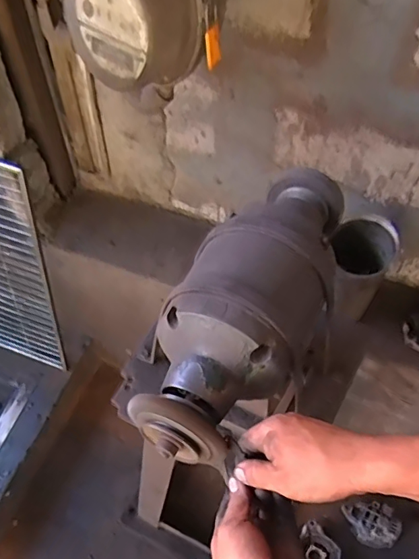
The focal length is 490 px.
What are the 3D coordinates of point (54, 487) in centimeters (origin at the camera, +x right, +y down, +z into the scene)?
(-44.2, 59.5, 128.4)

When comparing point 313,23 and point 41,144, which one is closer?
point 313,23

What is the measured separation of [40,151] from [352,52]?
64.0cm

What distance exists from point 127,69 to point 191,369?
393mm

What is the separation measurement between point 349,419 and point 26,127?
991 millimetres

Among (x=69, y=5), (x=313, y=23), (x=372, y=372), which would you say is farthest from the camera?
(x=372, y=372)

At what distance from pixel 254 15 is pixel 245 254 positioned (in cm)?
47.1

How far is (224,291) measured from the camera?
0.529 meters

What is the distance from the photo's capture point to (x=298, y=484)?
0.414m

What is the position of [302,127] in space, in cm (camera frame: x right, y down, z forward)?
(15.6, -23.6, 98.3)

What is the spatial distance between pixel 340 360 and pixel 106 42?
0.505m

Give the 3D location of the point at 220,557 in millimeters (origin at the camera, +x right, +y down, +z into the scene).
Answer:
(12, 261, 413)

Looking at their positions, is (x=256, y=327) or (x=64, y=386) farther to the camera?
(x=64, y=386)

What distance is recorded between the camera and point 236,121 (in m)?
1.025

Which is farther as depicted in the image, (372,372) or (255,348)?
(372,372)

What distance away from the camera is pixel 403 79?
34.17 inches

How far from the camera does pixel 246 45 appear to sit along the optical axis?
913mm

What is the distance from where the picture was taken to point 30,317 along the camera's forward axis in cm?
132.2

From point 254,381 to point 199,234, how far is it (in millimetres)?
723

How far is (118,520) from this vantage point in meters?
1.302

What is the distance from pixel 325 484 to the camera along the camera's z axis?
40.7 centimetres

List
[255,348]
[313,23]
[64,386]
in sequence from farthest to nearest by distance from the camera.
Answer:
[64,386] → [313,23] → [255,348]

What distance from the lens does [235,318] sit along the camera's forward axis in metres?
0.519
